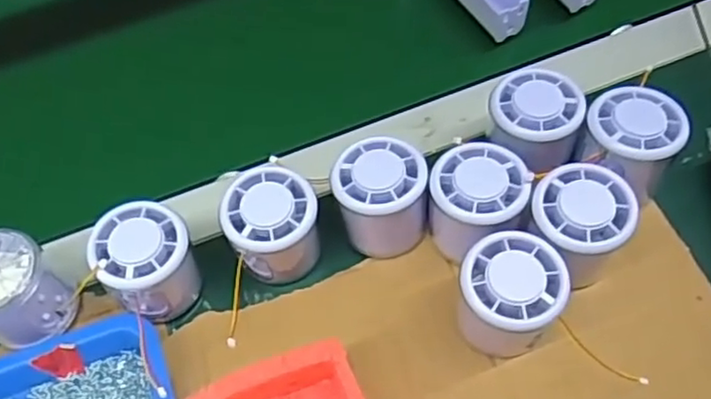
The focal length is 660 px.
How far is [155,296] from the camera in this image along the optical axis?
1.277ft

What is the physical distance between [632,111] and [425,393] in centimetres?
20.9

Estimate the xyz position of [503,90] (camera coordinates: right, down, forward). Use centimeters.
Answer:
(9.3, -6.8, 42.3)

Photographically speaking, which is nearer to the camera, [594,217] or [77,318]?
[594,217]

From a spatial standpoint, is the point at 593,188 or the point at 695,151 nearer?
the point at 593,188

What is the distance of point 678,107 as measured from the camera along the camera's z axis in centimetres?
40.0

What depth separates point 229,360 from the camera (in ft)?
1.312

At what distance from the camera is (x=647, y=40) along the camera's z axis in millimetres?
507

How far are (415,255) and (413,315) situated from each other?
4.0cm

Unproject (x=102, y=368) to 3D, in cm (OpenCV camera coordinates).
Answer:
(-15.4, 10.4, 39.7)

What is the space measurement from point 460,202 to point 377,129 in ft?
0.409

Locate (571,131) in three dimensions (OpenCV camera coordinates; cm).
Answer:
(13.0, -4.0, 40.3)

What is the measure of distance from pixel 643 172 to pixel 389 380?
0.202m

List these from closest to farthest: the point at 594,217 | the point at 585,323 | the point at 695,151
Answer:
the point at 594,217
the point at 585,323
the point at 695,151

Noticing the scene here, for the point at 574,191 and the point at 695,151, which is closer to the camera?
the point at 574,191

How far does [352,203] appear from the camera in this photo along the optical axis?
0.391 metres

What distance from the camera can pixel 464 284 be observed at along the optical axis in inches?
13.94

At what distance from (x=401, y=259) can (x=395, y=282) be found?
16mm

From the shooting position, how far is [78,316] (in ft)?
1.393

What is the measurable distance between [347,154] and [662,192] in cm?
22.1

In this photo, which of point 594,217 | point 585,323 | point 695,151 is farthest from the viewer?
point 695,151

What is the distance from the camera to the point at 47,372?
392 millimetres

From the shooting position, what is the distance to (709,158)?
0.443m
